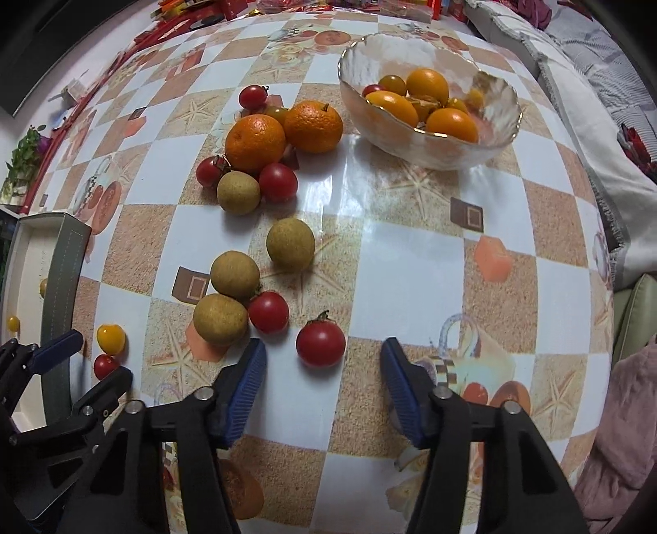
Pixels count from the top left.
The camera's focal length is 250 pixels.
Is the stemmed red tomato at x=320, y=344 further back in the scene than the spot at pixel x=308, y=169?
No
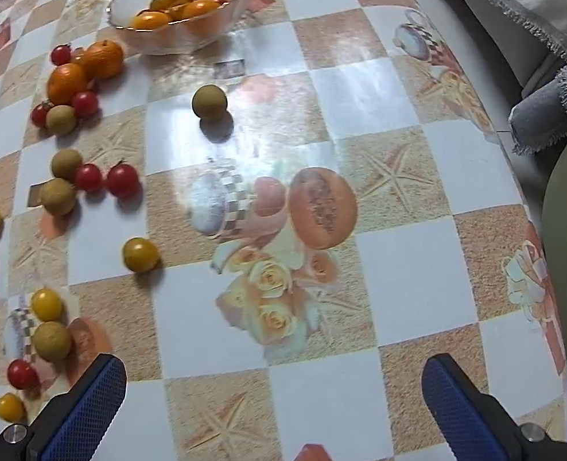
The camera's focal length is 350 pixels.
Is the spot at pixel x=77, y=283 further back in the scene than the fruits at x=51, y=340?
Yes
